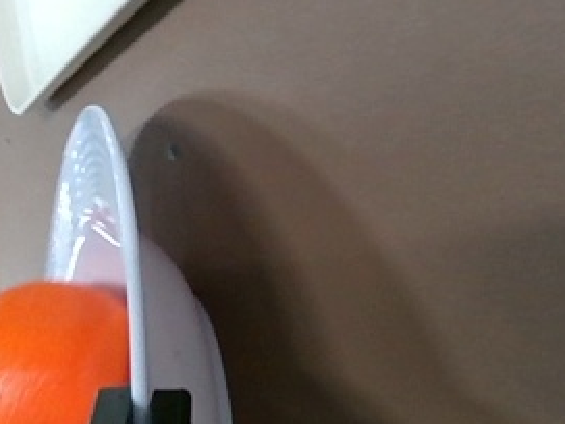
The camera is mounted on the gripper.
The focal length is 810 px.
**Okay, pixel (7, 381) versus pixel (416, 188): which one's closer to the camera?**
pixel (416, 188)

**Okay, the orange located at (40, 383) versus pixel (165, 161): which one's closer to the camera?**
the orange located at (40, 383)

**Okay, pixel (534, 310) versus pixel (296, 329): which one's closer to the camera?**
pixel (534, 310)

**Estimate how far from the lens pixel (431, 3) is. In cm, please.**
14.0 cm

